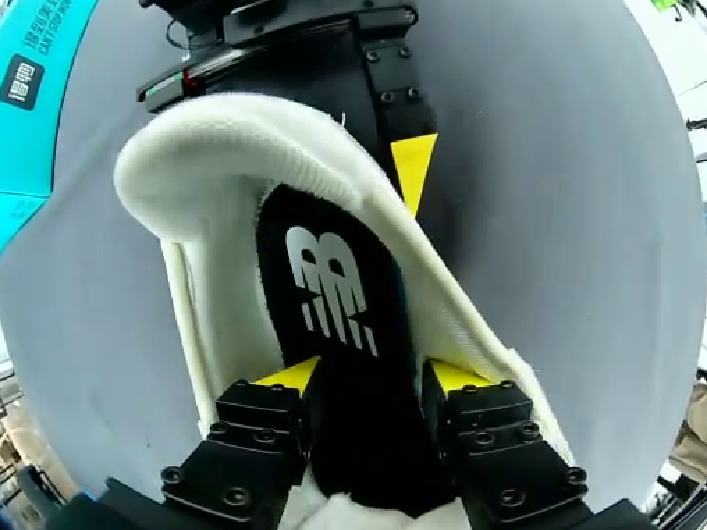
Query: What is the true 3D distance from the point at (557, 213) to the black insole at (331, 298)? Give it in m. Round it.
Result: Straight line: 0.14m.
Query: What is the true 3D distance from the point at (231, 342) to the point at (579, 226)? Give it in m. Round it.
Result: Straight line: 0.21m.
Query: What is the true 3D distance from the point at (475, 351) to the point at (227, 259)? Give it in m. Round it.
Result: Straight line: 0.10m.
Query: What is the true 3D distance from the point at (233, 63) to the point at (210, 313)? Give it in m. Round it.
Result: Straight line: 0.11m.
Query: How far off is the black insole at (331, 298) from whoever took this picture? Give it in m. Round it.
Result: Looks like 0.12m.
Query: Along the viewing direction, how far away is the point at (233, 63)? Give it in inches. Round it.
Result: I'd say 4in.
